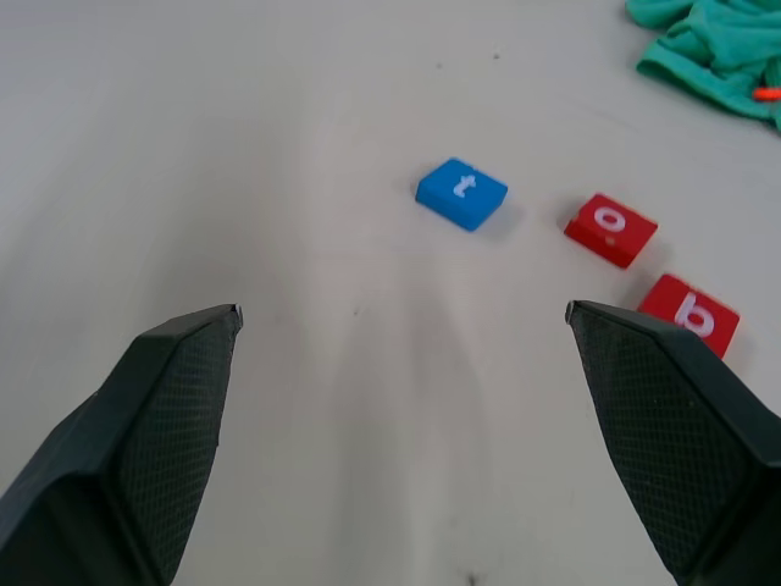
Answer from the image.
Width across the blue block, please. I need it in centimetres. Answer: ~3.2 cm
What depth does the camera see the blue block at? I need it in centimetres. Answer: ~20.5 cm
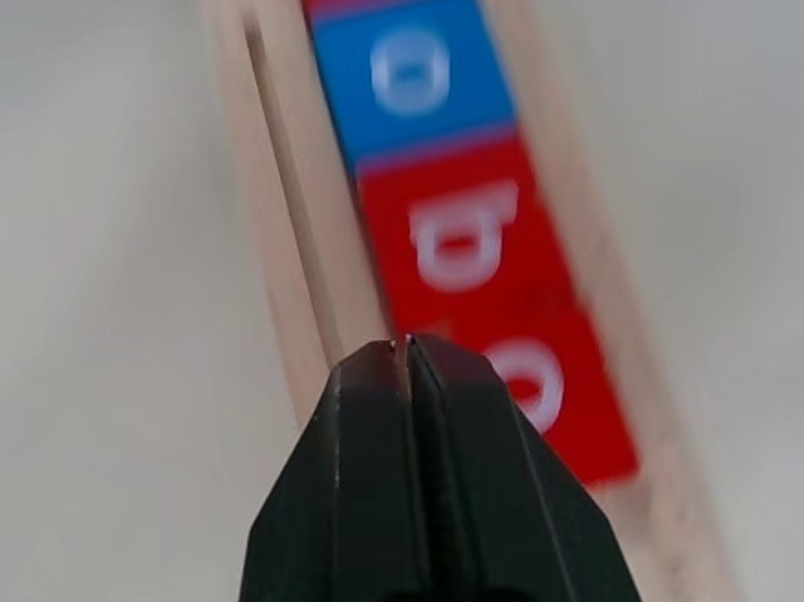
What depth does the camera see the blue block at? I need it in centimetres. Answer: ~12.2 cm
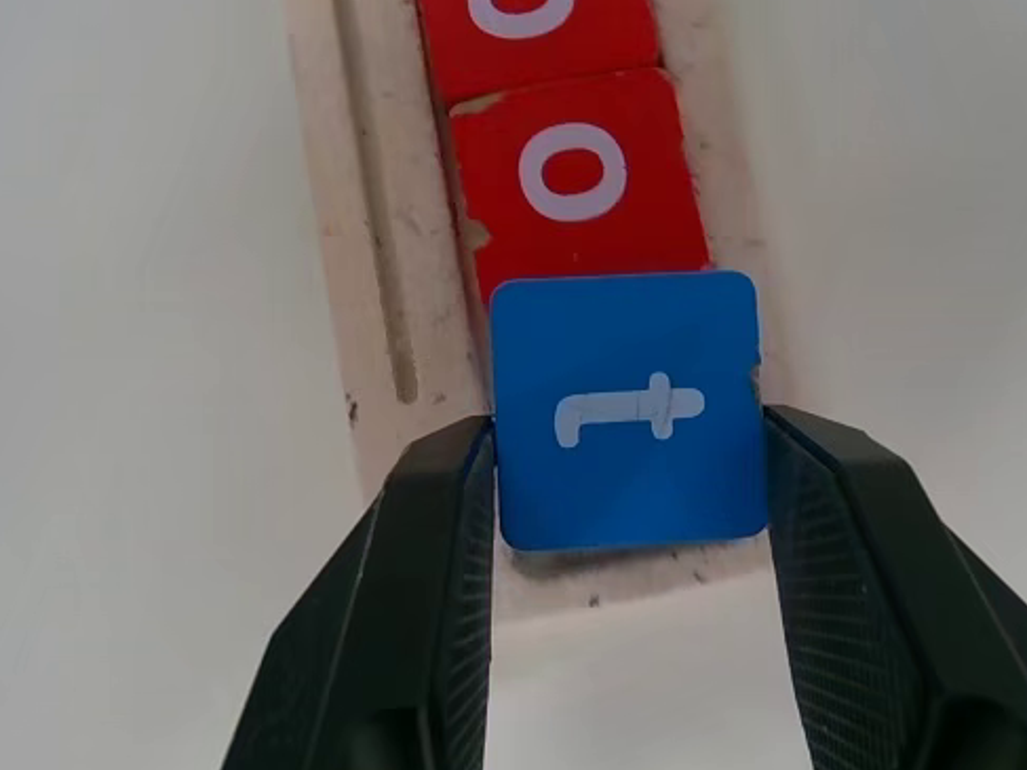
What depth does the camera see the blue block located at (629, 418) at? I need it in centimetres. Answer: ~9.5 cm
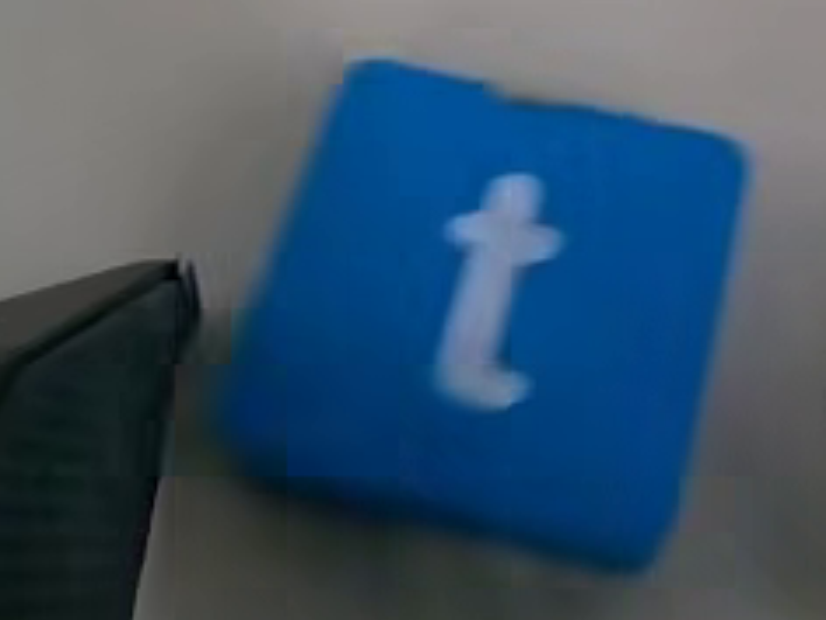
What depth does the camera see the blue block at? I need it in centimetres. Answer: ~9.2 cm
